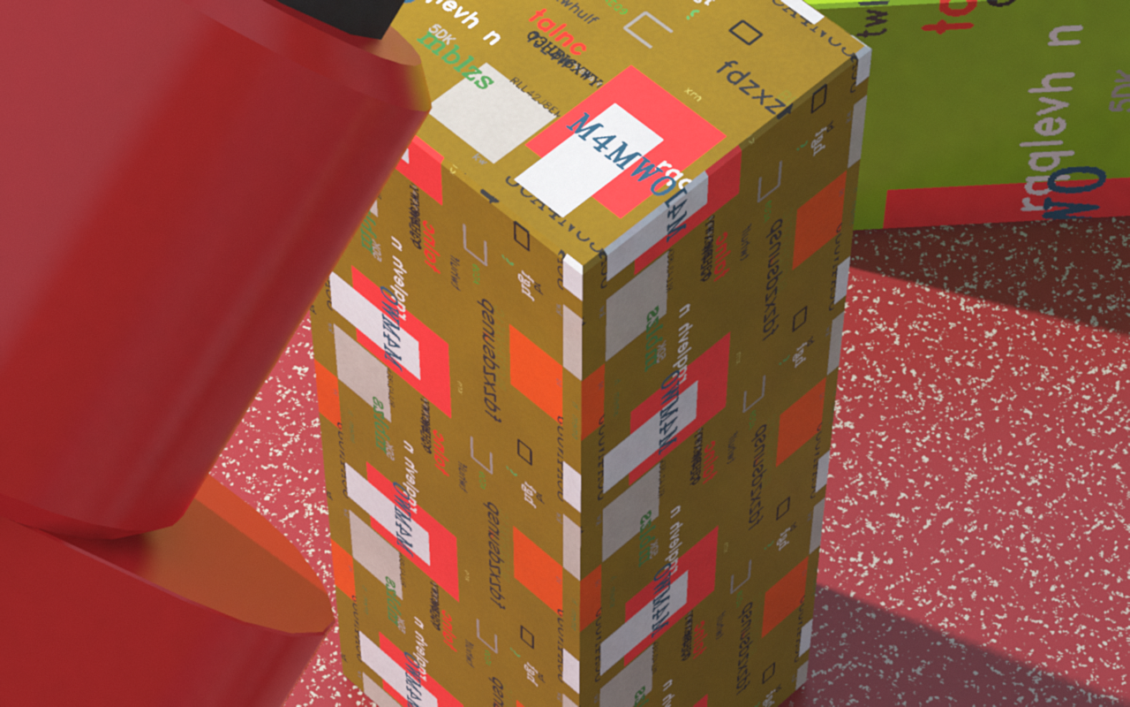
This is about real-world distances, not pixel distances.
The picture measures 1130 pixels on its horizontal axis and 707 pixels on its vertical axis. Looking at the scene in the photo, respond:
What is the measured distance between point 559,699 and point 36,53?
365 millimetres

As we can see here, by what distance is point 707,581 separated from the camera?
655 millimetres

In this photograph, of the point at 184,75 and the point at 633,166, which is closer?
the point at 184,75

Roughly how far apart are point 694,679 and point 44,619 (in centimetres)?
36.9

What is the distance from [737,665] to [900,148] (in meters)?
0.14

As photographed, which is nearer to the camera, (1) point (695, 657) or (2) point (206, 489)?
(2) point (206, 489)

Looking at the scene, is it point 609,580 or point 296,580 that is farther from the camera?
point 609,580

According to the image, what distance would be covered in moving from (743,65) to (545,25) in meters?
0.03

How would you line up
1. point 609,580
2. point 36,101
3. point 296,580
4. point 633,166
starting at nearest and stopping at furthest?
point 36,101, point 296,580, point 633,166, point 609,580

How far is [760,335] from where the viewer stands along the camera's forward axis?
0.61 m

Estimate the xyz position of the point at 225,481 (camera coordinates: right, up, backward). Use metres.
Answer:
(-0.073, -0.027, -0.757)

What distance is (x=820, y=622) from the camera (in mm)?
735

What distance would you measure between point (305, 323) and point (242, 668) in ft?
1.49

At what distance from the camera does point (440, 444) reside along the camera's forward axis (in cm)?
62.2

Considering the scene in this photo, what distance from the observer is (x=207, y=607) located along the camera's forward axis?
0.32 metres

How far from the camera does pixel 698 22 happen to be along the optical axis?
575 mm

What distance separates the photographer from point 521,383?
58.3 cm

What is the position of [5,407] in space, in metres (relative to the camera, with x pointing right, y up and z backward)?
(-0.048, -0.005, -0.306)

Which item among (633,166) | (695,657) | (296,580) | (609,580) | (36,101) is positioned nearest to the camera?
(36,101)

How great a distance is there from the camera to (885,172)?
30.80 inches

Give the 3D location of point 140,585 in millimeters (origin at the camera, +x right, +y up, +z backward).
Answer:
(-38, -21, -321)

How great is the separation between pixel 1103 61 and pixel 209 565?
45.4 cm

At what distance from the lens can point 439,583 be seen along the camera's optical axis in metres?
0.66
